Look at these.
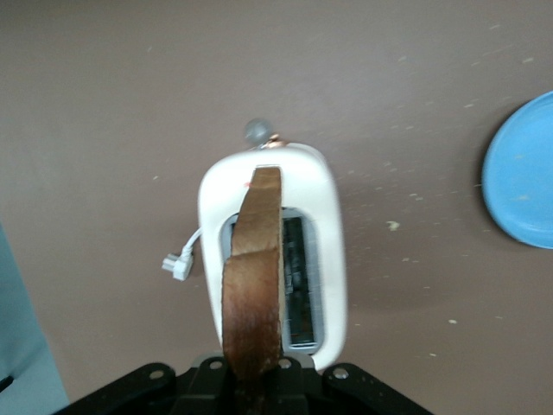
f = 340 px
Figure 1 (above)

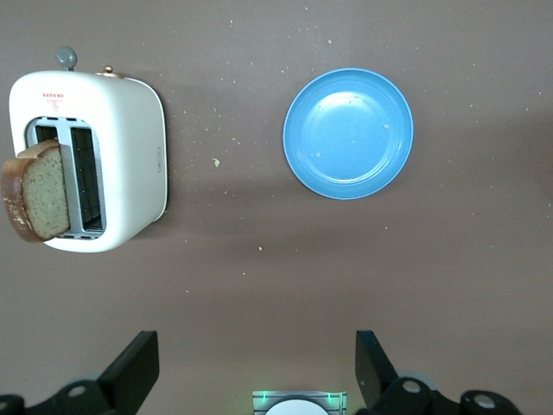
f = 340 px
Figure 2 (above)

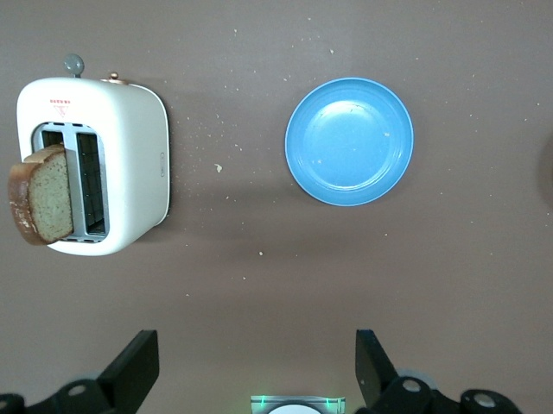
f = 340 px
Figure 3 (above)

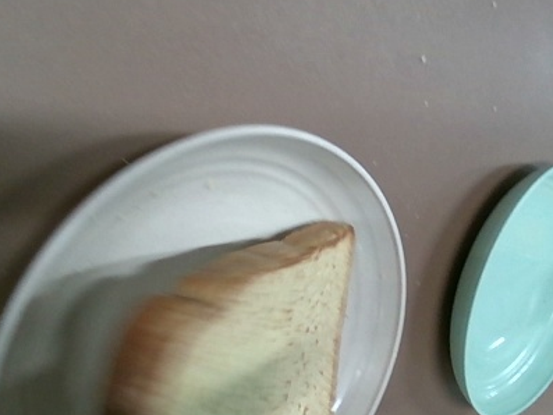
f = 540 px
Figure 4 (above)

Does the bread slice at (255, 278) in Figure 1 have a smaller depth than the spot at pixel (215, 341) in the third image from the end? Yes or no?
yes

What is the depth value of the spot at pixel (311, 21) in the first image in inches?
16.1

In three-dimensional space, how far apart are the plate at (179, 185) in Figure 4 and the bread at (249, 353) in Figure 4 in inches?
2.7

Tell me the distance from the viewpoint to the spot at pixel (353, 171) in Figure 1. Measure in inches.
17.3

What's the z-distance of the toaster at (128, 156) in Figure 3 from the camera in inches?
16.3

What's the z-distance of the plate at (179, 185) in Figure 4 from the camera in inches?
8.2

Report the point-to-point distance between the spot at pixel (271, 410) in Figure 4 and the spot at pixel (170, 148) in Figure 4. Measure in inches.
4.2

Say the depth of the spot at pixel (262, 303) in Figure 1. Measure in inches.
4.5

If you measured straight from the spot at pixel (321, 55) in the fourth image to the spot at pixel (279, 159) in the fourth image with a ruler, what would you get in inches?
2.2

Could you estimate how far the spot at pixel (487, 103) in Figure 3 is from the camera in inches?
20.5

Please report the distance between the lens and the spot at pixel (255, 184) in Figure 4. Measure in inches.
9.1

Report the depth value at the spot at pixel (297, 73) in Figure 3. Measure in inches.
20.3

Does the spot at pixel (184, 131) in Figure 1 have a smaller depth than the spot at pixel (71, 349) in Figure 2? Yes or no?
yes

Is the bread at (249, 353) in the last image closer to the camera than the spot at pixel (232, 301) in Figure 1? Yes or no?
no

